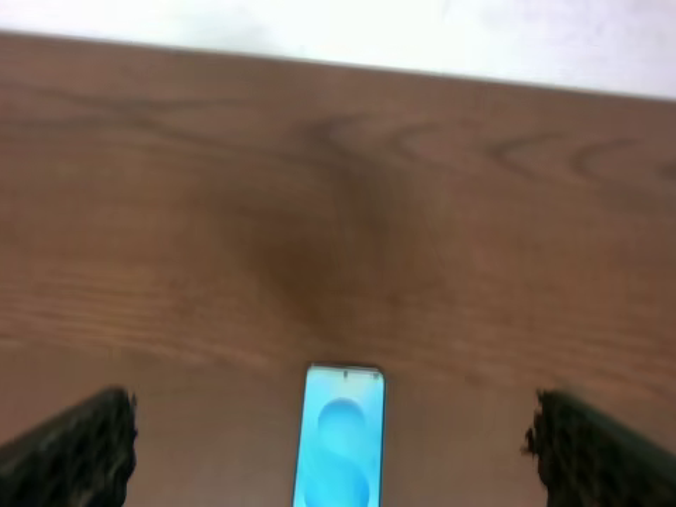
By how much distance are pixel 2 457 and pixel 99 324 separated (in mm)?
375

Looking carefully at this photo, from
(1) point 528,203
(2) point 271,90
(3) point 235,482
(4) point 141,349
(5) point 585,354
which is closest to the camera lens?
(3) point 235,482

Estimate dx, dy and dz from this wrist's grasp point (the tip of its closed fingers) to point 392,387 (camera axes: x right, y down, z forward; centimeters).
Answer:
(4.9, 8.3, 30.3)

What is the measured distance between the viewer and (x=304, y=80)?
0.516m

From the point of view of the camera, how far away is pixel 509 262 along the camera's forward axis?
45.0 centimetres

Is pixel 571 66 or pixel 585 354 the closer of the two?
pixel 585 354

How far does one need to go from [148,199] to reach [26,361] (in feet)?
0.583

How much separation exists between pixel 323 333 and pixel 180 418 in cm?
13.9

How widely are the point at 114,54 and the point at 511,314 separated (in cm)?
51.1

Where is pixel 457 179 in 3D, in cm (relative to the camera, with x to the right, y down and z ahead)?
(12.5, -7.8, 48.1)

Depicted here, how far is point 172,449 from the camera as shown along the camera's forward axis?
0.367m

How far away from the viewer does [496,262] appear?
44.9cm

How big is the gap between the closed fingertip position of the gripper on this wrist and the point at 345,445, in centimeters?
30.1

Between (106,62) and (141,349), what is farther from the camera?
(106,62)

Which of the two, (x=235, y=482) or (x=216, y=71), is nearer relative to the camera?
(x=235, y=482)

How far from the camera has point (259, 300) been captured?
0.419m

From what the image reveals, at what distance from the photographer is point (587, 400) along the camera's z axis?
406mm

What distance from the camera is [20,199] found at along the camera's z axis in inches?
17.29

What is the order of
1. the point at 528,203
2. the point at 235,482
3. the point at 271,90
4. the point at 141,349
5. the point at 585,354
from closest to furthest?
the point at 235,482 → the point at 141,349 → the point at 585,354 → the point at 528,203 → the point at 271,90

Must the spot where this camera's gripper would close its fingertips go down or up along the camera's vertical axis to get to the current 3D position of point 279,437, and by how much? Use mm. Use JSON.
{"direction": "down", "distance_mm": 118}

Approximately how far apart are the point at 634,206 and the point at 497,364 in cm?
23.8

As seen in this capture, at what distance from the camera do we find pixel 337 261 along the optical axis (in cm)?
43.8

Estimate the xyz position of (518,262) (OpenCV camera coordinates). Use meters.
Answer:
(0.178, 0.009, 0.451)

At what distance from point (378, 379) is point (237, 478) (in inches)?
5.45

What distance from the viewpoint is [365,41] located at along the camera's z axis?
49.2 centimetres

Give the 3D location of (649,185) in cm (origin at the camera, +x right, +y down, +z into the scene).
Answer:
(33.9, -7.4, 49.7)

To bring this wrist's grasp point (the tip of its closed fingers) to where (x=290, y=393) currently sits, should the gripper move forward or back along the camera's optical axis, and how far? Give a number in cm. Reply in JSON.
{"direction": "forward", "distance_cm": 29.5}
